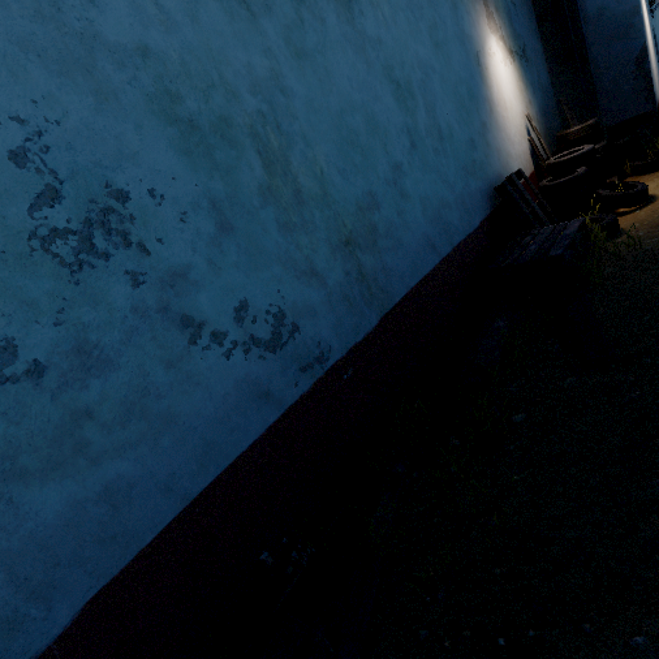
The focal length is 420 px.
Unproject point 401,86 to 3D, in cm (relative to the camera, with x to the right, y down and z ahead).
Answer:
(72, -239, 407)

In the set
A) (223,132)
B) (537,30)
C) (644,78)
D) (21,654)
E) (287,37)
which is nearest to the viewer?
(21,654)

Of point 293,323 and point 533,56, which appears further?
point 533,56

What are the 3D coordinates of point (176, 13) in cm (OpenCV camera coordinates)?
(-86, -178, 241)

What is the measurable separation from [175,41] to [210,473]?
2.39 meters

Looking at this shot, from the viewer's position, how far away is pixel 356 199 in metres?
3.37

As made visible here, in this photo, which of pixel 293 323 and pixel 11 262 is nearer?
pixel 11 262

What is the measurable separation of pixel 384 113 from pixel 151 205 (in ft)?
8.31

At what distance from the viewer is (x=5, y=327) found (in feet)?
5.65

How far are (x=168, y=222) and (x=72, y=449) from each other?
3.85 ft

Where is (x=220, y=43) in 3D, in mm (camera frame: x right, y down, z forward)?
(-660, -1750, 2598)

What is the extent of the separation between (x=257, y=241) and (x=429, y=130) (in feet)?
9.13

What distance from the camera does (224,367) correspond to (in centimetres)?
237

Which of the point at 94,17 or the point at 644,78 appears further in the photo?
the point at 644,78

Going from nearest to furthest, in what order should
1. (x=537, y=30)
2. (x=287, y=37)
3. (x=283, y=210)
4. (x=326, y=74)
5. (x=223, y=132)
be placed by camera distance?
(x=223, y=132) → (x=283, y=210) → (x=287, y=37) → (x=326, y=74) → (x=537, y=30)

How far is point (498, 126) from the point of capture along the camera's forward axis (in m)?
5.85

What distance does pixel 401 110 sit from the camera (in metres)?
4.02

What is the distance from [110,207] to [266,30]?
1.79 meters

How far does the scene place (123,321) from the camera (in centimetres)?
203

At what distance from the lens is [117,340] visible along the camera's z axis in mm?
2004

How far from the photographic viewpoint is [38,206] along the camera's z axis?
185 cm

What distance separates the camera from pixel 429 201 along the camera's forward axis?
4.21 meters

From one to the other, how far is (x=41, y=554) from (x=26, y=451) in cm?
41
